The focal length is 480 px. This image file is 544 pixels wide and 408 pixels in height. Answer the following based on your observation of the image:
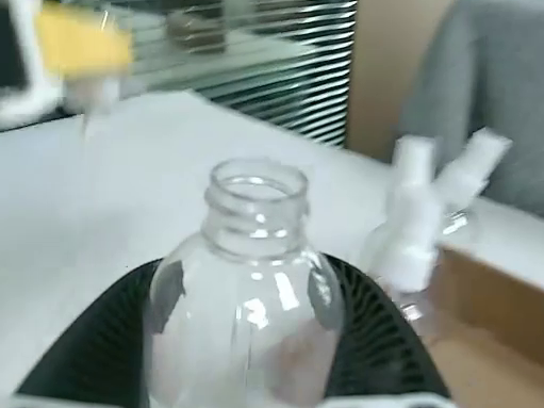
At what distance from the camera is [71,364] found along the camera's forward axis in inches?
3.40

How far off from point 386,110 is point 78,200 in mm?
816

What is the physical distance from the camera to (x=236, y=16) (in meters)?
0.820

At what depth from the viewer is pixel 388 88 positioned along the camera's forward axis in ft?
3.599

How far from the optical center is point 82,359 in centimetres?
8.8

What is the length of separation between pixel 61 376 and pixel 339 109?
1036 mm

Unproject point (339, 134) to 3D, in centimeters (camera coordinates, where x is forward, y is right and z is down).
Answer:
(110.0, 15.3, -15.8)

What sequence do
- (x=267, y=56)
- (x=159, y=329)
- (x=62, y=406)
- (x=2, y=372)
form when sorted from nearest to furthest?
1. (x=62, y=406)
2. (x=159, y=329)
3. (x=2, y=372)
4. (x=267, y=56)

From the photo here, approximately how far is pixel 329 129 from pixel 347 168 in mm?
543

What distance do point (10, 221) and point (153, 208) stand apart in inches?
5.20

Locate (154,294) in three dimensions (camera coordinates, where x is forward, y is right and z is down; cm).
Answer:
(11.1, -2.7, 2.1)

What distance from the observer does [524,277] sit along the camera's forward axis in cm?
39.0

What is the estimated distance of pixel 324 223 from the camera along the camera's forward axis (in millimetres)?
455

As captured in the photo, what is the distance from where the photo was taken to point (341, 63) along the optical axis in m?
1.024

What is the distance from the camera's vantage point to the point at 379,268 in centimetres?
26.2

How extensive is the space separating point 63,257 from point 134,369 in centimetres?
34.4

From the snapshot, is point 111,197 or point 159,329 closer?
point 159,329

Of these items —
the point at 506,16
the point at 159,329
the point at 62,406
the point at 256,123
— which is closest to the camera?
the point at 62,406

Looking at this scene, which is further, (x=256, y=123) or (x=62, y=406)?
(x=256, y=123)

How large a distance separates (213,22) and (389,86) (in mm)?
473

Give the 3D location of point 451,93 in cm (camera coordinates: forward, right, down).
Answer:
(48.8, 18.0, -11.1)

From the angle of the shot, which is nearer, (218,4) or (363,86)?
(218,4)

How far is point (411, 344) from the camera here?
95 millimetres
